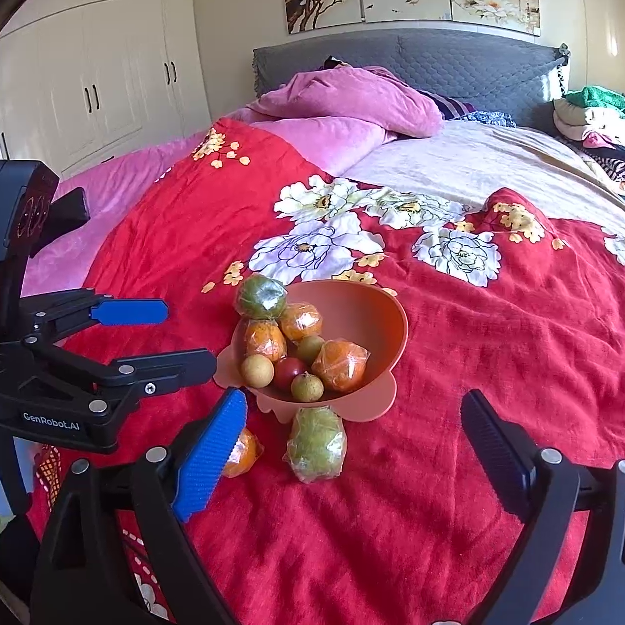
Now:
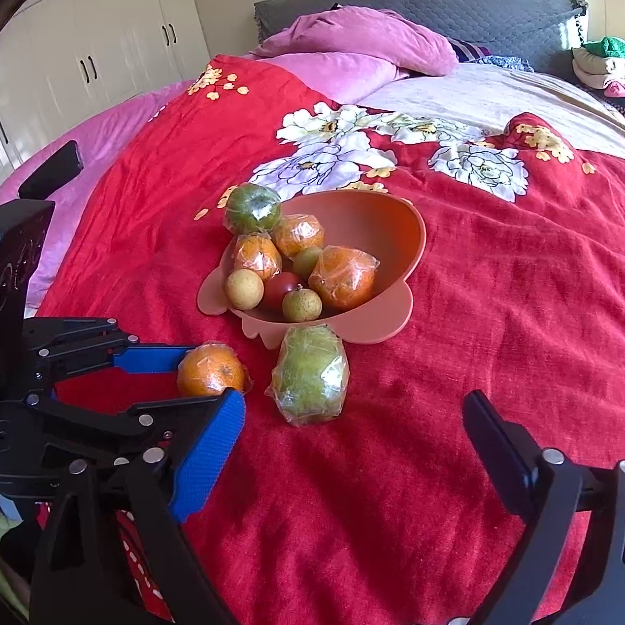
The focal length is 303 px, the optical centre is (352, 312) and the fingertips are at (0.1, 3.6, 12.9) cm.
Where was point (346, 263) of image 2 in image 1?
[344, 357]
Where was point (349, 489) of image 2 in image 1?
[350, 530]
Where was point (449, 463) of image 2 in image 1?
[424, 510]
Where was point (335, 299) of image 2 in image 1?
[335, 384]
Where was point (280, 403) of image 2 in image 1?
[295, 467]
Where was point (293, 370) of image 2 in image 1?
[305, 443]
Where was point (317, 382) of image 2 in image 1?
[324, 452]
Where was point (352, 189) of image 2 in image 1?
[346, 279]
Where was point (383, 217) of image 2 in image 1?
[373, 310]
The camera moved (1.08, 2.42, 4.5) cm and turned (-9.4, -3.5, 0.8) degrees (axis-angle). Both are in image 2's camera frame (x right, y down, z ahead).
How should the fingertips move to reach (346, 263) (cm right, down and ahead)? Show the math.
Match in image 1: (344, 357)
Lens distortion: small
Without the rotation = (344, 357) rotated by (9.4, 3.5, -0.8) degrees = (363, 307)
Disparity in y = 307 - 263 = 44 px
Pixels from centre = 307 - 312 = -5 px
Depth = (focal length * move down - pixels from centre * move ahead) / disparity = (303 * 2.42 - (-5) * 4.5) / 44 = (733.26 - (-22.5)) / 44 = 755.76 / 44 = 17.2 cm
Right of the camera = (x - centre x) * depth / focal length = (346 - 352) * 17.2 / 303 = -0.3 cm
Down from the camera = (y - centre y) * depth / focal length = (263 - 312) * 17.2 / 303 = -2.8 cm
Offset = (right, down, depth) - fingertips = (-0.3, -2.8, 17.2) - (0.1, 3.6, 12.9) = (-0.4, -6.4, 4.3) cm
Would closing now pinch that exact spot? no
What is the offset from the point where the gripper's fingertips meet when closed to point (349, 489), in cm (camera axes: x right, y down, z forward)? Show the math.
Match in image 1: (350, 530)
Lens distortion: too large to triangulate
Estimated depth ~ 11.9 cm
Right of the camera ~ -0.1 cm
Down from the camera ~ 7.9 cm
Offset = (right, down, depth) - fingertips = (-0.1, 7.9, 11.9) - (0.1, 3.6, 12.9) = (-0.2, 4.3, -1.0) cm
Would closing now pinch that exact spot? no
